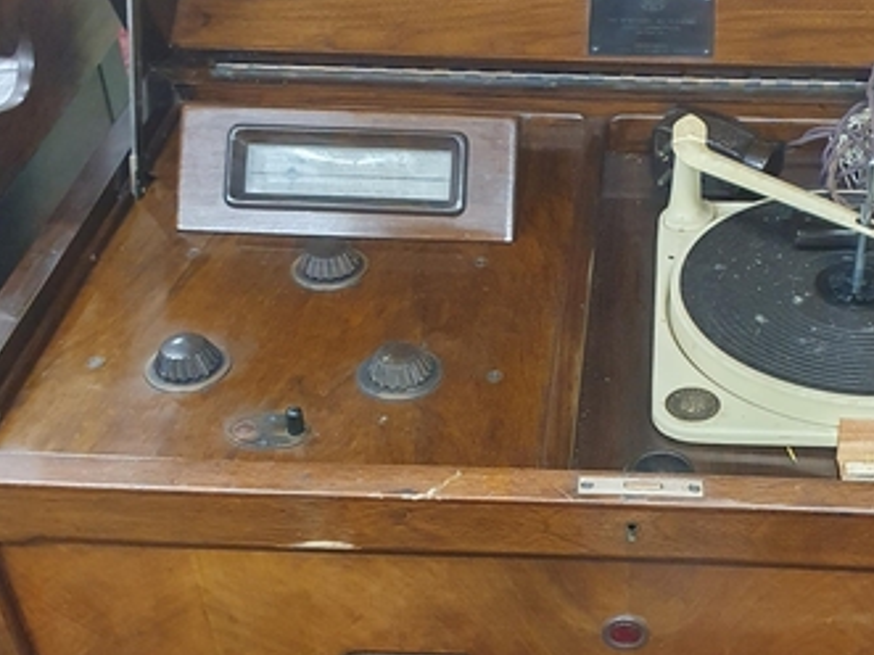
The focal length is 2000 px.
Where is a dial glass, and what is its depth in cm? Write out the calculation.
Pixel: (347, 170)
Opposite edges: (228, 167), (466, 175)
Apparent span = sqrt((466 - 228)**2 + (175 - 167)**2) = 238 px
Actual span ~ 17.2 cm
Distance = focal length * actual span / apparent span = 2000 * 17.2 / 238 = 144.5 cm
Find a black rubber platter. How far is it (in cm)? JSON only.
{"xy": [854, 342], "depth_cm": 130.6}
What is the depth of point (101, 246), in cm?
142.7
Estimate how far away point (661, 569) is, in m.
1.23
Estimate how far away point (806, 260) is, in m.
1.38
